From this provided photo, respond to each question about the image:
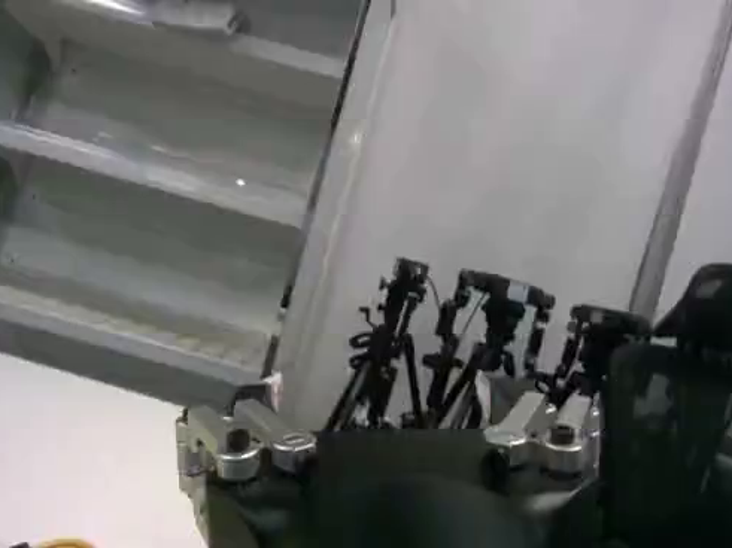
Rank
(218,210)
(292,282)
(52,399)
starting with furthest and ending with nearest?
(218,210) → (292,282) → (52,399)

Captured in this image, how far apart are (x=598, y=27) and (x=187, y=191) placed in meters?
1.42

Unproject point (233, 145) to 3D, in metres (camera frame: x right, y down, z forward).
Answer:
(-0.390, -0.377, 1.457)

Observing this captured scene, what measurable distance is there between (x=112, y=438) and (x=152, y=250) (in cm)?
104.4

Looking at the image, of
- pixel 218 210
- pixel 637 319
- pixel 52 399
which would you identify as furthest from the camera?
pixel 218 210

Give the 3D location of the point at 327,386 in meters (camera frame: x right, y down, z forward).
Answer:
(-0.124, 0.359, 1.572)

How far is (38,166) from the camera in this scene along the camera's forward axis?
4.682 feet

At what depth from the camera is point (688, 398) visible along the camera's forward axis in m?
0.82

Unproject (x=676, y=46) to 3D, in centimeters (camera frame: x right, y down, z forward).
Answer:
(102.0, -74.7, 160.9)

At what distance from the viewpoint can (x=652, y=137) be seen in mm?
1612

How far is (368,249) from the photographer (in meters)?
1.60

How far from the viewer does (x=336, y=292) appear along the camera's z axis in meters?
1.58

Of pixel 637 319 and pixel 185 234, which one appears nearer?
pixel 637 319

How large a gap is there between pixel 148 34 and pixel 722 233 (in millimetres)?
1805

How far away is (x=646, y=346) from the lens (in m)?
0.82

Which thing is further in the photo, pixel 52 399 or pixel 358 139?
pixel 358 139

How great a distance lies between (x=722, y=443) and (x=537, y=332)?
550mm

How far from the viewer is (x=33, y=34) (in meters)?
1.37

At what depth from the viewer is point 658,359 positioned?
0.82 metres

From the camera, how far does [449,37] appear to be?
1606mm

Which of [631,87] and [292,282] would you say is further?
[631,87]

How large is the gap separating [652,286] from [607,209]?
29.9 cm

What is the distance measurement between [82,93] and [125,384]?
2.810ft
